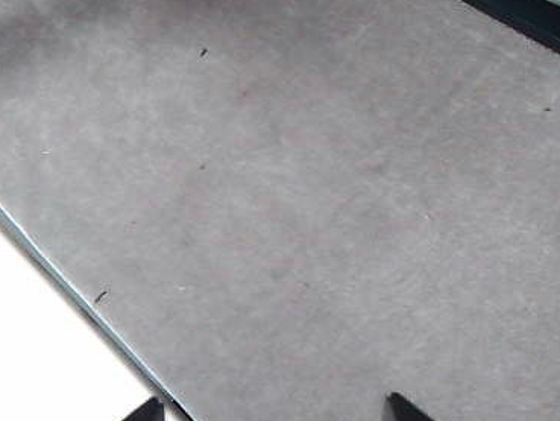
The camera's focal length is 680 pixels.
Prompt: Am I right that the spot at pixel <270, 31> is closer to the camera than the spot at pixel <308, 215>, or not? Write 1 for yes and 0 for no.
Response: 0

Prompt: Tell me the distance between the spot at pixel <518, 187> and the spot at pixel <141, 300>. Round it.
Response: Measured in 3D, the distance from the spot at pixel <518, 187> to the spot at pixel <141, 300> is 8 inches.

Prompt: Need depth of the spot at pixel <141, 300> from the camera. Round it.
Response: The distance from the camera to the spot at pixel <141, 300> is 14 inches.

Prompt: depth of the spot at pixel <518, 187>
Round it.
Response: The spot at pixel <518, 187> is at a depth of 13 inches.

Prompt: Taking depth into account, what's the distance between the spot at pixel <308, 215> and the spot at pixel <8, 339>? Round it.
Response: A straight line from the spot at pixel <308, 215> to the spot at pixel <8, 339> would be 7 inches long.

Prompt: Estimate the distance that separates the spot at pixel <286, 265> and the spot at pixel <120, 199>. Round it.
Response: Taking depth into account, the spot at pixel <286, 265> and the spot at pixel <120, 199> are 4 inches apart.

